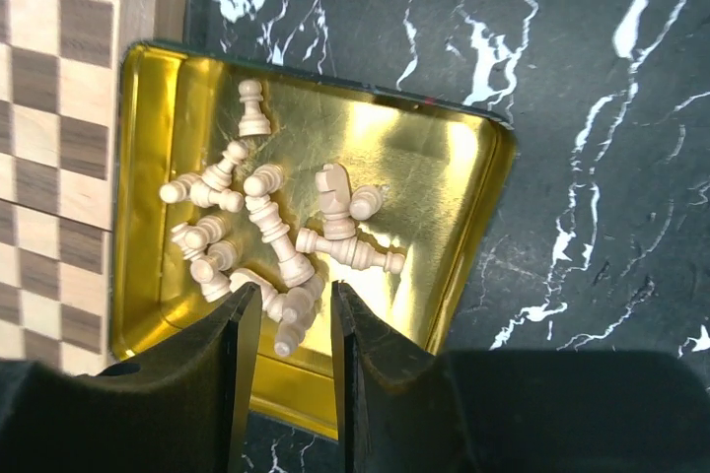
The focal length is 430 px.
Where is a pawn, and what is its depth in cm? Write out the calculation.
Location: (254, 125)
Edge pixels: (254, 80), (254, 134)
Size in pixels = 134 - 80 = 54 px
Real size ~ 2.7 cm
Distance from the camera = focal length * real size / size in pixels = 430 * 2.7 / 54 = 21.5 cm
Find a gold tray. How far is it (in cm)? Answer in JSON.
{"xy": [420, 147], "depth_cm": 21.3}
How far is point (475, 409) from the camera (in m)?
0.03
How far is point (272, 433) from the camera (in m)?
0.30
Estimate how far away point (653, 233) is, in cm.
20.4
